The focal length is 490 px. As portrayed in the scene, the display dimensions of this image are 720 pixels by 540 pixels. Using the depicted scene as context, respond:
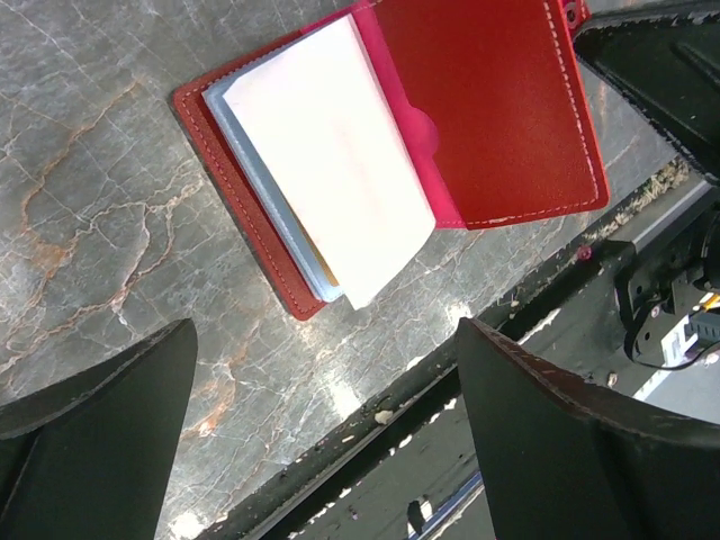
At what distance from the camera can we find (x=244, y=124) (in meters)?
0.174

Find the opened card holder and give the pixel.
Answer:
(512, 113)

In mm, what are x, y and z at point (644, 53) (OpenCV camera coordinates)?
(105, -81, 186)

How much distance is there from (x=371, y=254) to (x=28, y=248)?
0.130 m

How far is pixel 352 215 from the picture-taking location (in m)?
0.205

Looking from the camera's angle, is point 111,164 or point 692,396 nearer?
point 111,164

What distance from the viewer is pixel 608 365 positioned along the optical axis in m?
0.342

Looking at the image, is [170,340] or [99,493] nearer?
[99,493]

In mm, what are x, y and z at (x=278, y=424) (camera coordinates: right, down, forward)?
(-38, 71, 220)

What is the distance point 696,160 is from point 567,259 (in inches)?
5.33

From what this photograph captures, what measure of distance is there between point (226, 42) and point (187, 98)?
0.088ft

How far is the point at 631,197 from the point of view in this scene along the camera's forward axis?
33.5 centimetres

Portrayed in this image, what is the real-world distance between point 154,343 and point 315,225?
9.3 cm

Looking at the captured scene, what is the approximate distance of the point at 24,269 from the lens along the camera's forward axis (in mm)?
157

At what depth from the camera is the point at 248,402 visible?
0.210m

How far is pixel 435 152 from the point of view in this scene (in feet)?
0.690

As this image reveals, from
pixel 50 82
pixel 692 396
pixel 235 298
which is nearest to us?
pixel 50 82

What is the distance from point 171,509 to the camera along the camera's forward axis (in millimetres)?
201
